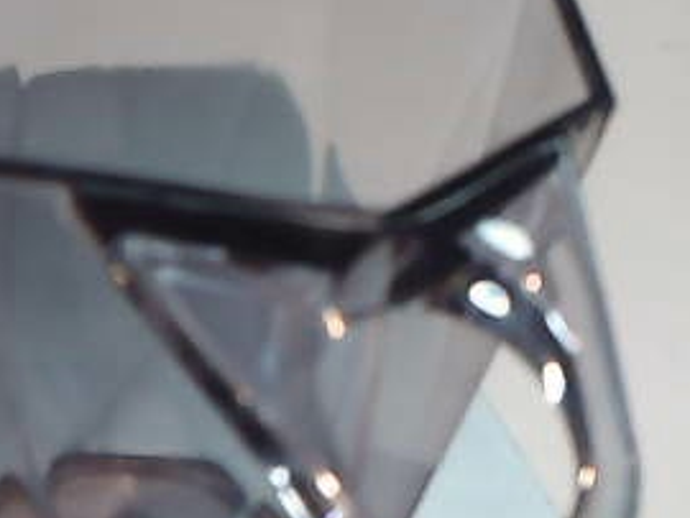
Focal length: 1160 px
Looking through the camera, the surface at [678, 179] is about 13.4 in away.
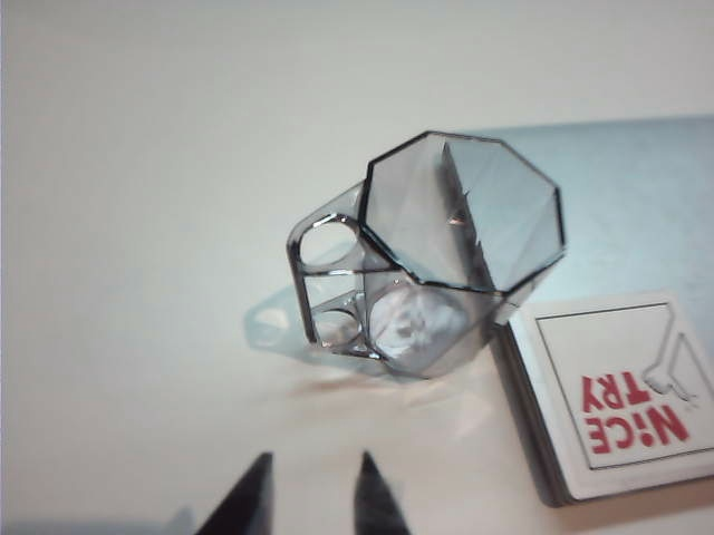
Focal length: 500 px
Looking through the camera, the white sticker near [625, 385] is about 9.8 in away.
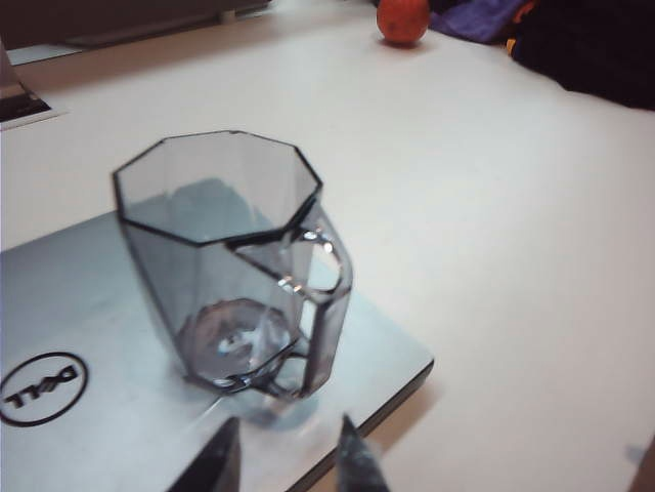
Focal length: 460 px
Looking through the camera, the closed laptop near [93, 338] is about 9.6 in away.
